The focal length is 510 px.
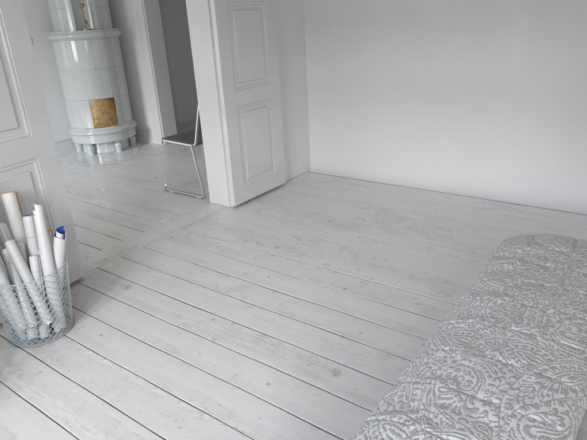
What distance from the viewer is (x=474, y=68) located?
12.0ft

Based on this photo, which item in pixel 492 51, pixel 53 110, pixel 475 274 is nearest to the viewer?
pixel 475 274

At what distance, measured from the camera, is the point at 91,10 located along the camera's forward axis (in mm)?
5438

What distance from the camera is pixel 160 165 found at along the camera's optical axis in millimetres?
5306

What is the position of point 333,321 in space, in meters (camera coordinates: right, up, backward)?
(0.20, -0.50, -2.46)

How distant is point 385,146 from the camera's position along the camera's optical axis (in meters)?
4.30

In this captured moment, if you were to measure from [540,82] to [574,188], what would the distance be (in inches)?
30.3

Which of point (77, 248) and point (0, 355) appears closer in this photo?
point (0, 355)

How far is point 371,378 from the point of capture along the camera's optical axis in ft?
6.78

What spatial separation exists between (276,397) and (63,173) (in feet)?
13.4

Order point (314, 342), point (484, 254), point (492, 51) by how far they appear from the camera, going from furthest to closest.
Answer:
point (492, 51), point (484, 254), point (314, 342)

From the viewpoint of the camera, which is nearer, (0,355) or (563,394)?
(563,394)

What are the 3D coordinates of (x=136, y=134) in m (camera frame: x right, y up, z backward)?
(-1.98, 1.05, -6.41)

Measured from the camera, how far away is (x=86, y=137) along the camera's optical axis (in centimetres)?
574

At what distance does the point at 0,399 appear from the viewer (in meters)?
2.06

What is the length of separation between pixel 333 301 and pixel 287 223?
3.63 ft

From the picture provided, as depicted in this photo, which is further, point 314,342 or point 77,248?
point 77,248

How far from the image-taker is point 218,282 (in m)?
2.88

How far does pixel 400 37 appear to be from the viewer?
3.91 metres

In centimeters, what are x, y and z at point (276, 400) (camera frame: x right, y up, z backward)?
(-7, -71, -198)

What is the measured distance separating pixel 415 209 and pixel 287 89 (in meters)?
1.52

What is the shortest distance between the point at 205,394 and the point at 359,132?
2928mm

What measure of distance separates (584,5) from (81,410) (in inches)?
140
